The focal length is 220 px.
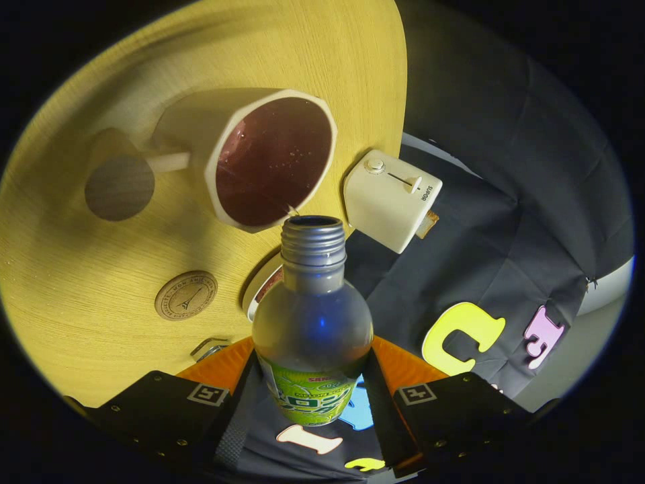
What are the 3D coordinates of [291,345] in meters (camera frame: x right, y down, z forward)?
(-0.013, 0.052, 0.086)

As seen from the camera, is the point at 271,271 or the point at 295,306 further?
the point at 271,271

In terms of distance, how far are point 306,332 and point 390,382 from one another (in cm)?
4.9

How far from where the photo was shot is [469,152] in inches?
25.82

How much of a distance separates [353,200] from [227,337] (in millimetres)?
408

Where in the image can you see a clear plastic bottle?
(312,323)

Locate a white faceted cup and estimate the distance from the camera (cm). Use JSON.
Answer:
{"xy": [256, 158], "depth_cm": 14.7}

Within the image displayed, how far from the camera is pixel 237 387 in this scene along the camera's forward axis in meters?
0.073

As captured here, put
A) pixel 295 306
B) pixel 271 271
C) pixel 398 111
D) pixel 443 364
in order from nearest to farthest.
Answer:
pixel 295 306
pixel 271 271
pixel 398 111
pixel 443 364

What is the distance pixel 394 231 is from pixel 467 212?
21.26 inches

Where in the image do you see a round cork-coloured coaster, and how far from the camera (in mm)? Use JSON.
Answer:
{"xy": [186, 295], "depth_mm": 224}

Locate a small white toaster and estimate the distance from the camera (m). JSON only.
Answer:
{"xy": [390, 198], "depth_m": 0.353}

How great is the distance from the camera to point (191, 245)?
0.657 feet

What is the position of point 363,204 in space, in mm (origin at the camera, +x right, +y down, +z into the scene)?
(75, -79, 398)

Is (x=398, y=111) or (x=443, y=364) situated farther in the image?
(x=443, y=364)

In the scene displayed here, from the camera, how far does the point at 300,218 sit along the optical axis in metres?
0.100

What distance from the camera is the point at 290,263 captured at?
0.091 meters

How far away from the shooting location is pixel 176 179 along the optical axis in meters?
0.145

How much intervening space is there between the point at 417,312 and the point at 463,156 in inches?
28.13

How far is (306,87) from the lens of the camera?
17.9 centimetres

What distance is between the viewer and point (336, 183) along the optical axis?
383mm

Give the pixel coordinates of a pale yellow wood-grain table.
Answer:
[82,269]
